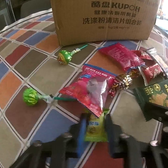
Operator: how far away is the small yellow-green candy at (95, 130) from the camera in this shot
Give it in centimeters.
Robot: About 10.3 cm.
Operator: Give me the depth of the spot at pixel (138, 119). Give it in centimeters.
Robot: About 11.8 cm.
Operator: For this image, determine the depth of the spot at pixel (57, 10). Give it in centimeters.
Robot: About 13.6 cm.
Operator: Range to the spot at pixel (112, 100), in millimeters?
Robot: About 137 mm.
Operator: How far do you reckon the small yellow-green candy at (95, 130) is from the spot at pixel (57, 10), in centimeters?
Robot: About 18.9 cm.
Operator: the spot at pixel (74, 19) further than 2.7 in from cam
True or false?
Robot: True.
